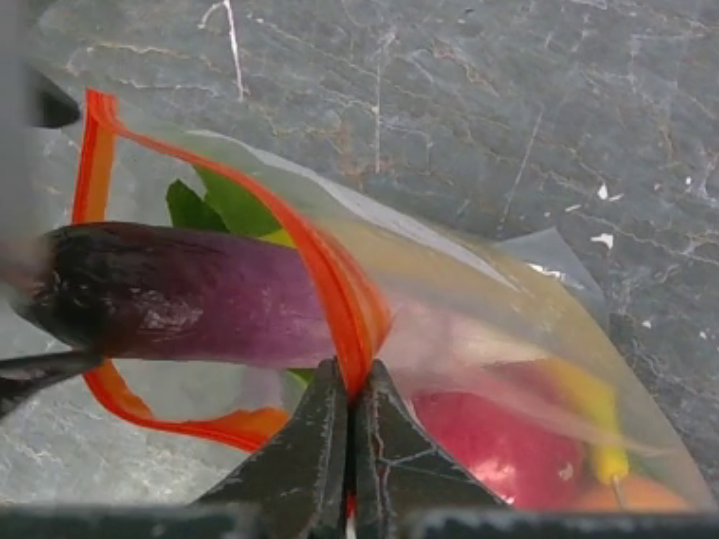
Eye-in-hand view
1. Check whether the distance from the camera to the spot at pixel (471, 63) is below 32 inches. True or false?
true
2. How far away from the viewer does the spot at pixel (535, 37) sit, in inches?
~15.7 inches
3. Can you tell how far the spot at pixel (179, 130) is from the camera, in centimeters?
~41.3 centimeters
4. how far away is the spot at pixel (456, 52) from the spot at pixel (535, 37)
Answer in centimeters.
~4.3 centimeters
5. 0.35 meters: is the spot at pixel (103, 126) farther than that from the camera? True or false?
false
